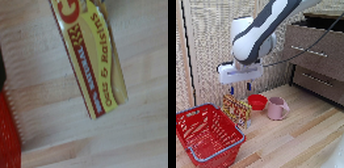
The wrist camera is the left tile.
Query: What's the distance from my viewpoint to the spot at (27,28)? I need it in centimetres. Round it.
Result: Looks like 23 centimetres.
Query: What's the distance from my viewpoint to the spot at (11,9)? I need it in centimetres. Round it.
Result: Looks like 22 centimetres.
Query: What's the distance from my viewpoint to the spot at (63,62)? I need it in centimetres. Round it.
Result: Looks like 25 centimetres.
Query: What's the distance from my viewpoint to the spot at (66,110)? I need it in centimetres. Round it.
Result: Looks like 29 centimetres.
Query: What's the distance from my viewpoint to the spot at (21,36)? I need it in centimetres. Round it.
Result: Looks like 24 centimetres.
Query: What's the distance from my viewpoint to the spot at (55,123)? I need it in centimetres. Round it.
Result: Looks like 30 centimetres.
